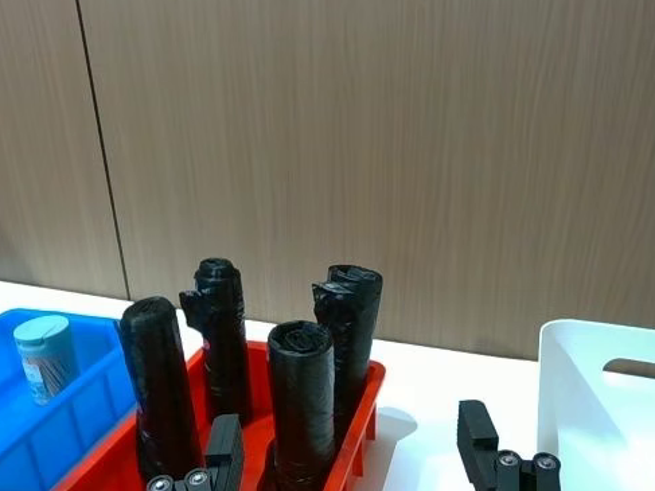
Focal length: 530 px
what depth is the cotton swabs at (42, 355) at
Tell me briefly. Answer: Estimated at 0.507 meters.
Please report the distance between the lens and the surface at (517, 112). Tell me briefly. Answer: 0.518 meters, roughly.
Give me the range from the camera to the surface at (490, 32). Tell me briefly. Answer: About 0.503 meters.
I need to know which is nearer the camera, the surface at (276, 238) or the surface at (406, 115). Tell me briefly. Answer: The surface at (406, 115), it seems.
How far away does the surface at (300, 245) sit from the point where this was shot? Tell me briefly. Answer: Close to 0.651 meters.
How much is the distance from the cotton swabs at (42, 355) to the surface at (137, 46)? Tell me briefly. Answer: 0.366 meters or so.
